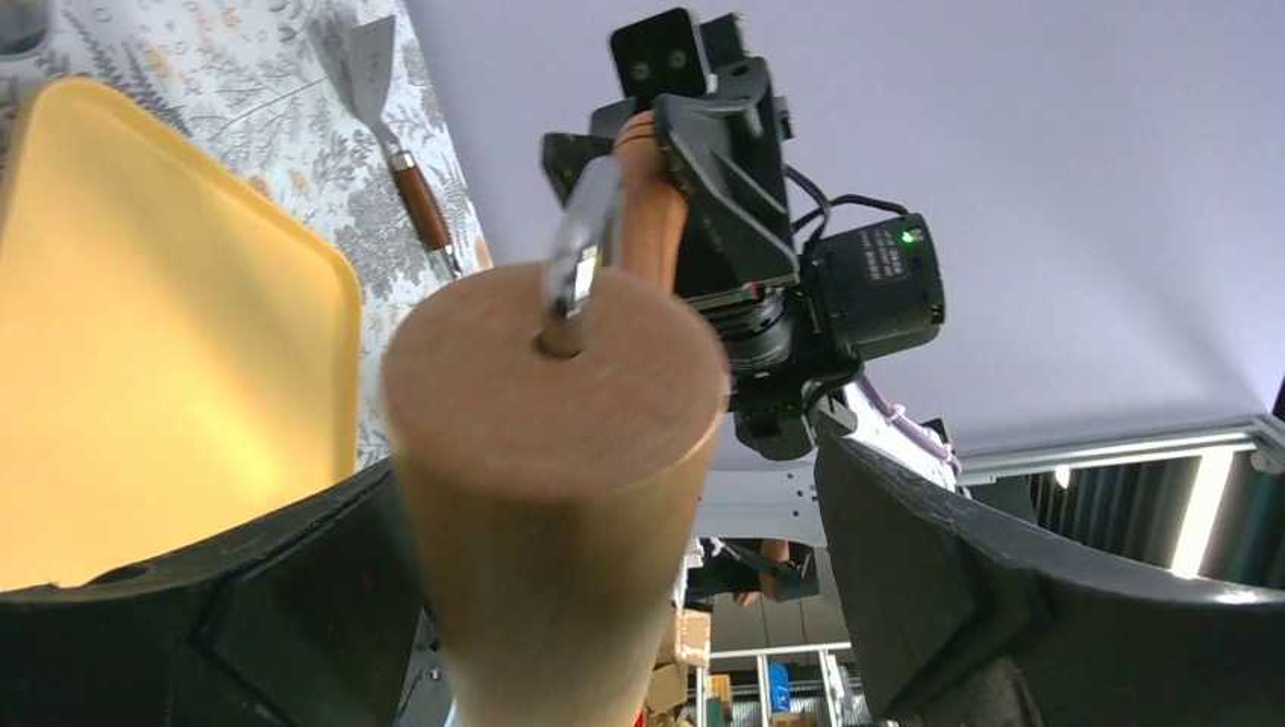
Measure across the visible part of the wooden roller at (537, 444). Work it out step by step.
Actual size ≈ 3.6 cm
Edges: (400, 478), (724, 399)
Size in pixels = √((724 − 400)² + (478 − 399)²) = 333 px
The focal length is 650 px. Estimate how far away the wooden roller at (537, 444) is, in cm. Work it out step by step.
Distance from the camera = focal length × actual size ÷ size in pixels = 650 × 3.6 ÷ 333 = 7.0 cm
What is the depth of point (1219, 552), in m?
2.753
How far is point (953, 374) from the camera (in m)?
0.852
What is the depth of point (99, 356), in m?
0.281
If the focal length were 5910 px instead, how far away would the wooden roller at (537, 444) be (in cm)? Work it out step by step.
Distance from the camera = focal length × actual size ÷ size in pixels = 5910 × 3.6 ÷ 333 = 63.9 cm
